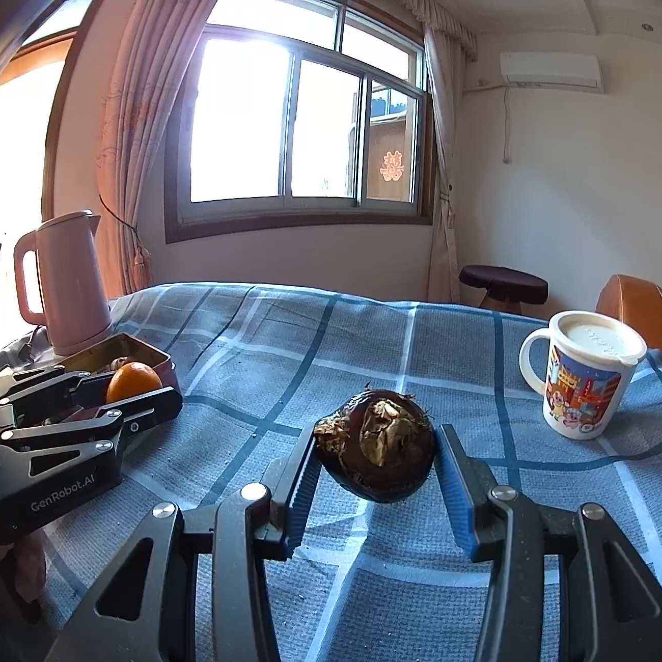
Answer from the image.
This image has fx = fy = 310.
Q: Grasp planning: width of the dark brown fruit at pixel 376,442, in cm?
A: 4.0 cm
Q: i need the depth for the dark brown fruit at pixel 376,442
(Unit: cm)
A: 10.2 cm
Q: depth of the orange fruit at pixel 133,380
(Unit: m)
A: 0.134 m
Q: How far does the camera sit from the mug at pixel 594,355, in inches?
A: 7.9 in
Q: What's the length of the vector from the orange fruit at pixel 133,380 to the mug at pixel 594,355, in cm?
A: 31.1 cm
